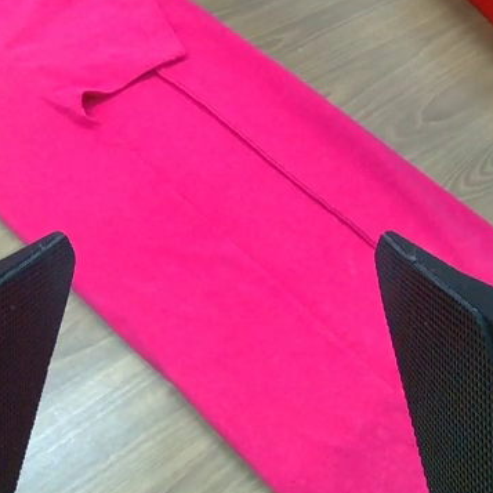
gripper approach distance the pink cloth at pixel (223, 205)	17.5 cm
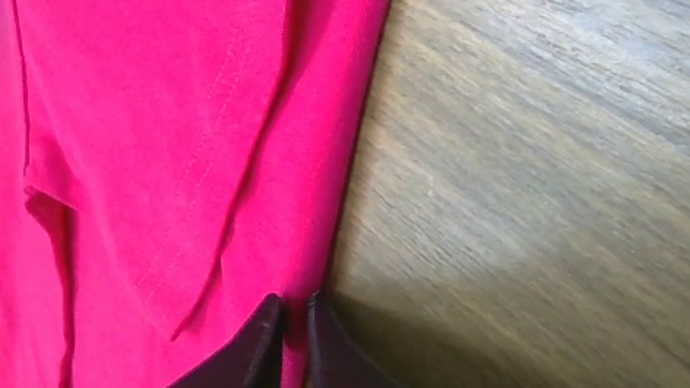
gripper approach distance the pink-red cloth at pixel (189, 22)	7.1 cm
